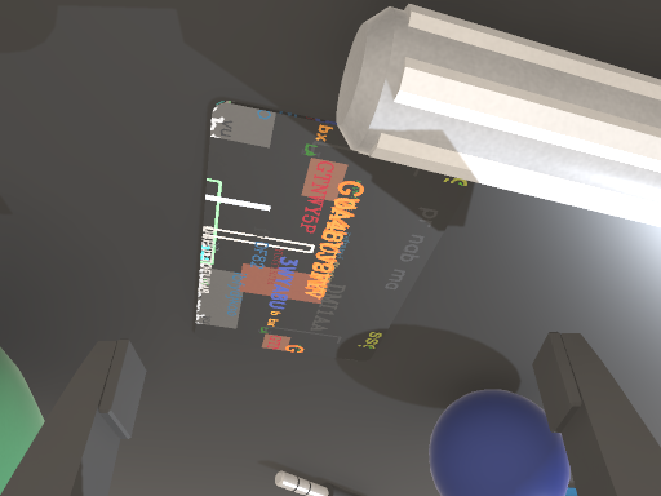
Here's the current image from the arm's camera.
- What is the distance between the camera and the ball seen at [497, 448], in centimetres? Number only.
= 15.9
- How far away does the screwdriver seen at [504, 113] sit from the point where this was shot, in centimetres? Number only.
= 7.8
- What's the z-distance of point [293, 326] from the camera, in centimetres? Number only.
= 15.9
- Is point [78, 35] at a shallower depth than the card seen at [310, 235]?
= Yes.
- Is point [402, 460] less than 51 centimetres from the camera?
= Yes.
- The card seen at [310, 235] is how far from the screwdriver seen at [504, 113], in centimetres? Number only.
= 6.2
